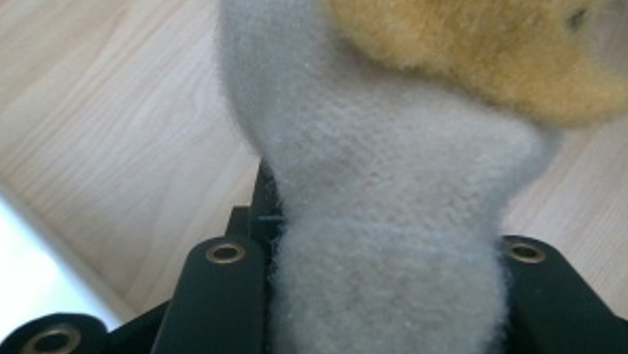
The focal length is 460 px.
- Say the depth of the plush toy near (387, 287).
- 6.6 cm.
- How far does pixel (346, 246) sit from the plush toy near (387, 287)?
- 0.8 cm.
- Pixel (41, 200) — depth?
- 25.2 cm.
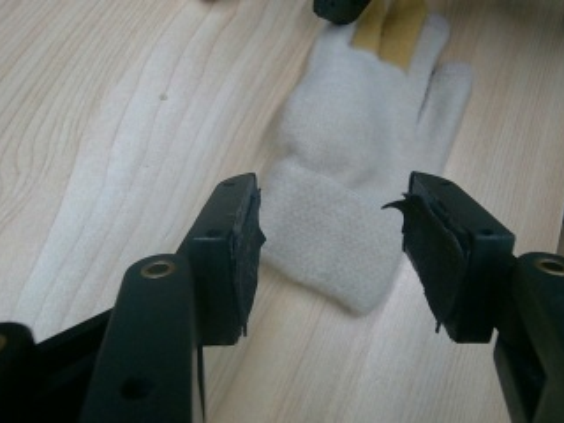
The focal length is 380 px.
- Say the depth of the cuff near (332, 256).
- 18.5 cm.
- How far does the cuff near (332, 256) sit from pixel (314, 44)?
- 12.4 cm.
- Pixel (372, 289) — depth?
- 18.4 cm.
